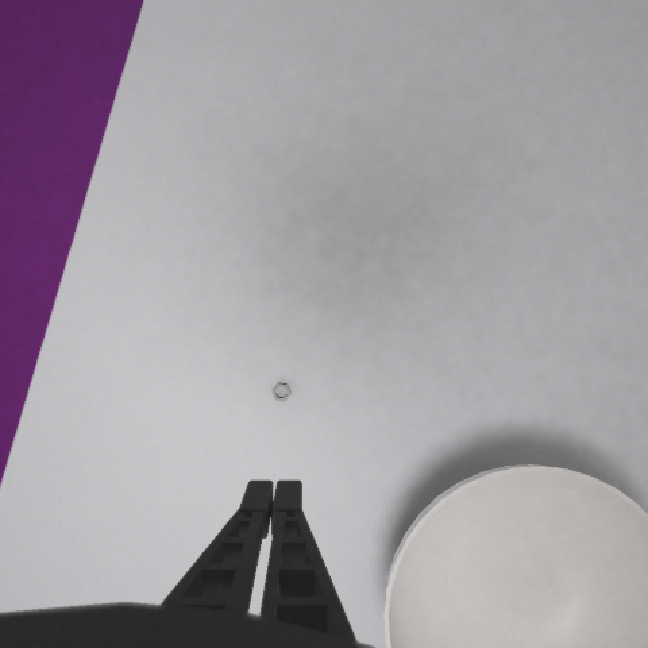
The arm's lateral step to align the jaws with the bowl @ (535, 569) is 18.5 cm right.
Distance from the fingertips to the nut @ (281, 398): 20.2 cm.
The Euclidean distance from the gripper fingertips to pixel (496, 461) is 26.8 cm.
The distance from the fingertips to pixel (92, 342) is 26.1 cm.
